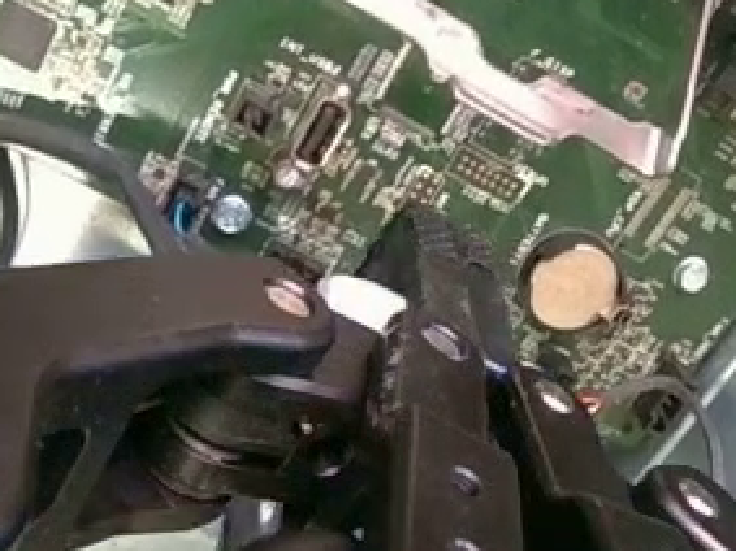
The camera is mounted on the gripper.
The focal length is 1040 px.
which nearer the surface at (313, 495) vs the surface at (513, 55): the surface at (313, 495)
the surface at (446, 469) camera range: 9.2 cm
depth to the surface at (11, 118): 19.7 cm
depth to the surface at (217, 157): 21.1 cm
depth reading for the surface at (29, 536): 9.1 cm
